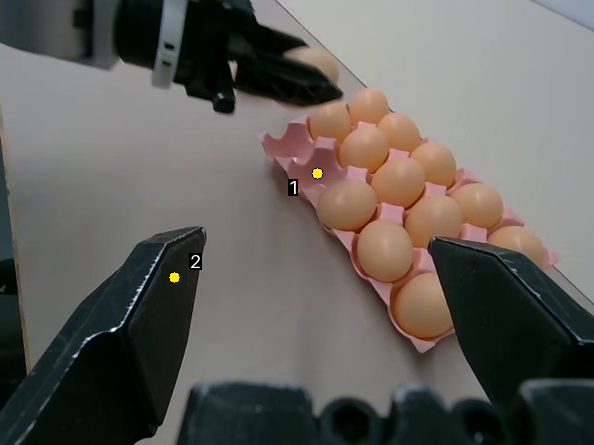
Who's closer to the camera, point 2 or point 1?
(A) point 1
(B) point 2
(B) point 2
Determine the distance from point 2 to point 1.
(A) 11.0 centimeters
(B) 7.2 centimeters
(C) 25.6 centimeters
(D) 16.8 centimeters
(C) 25.6 centimeters
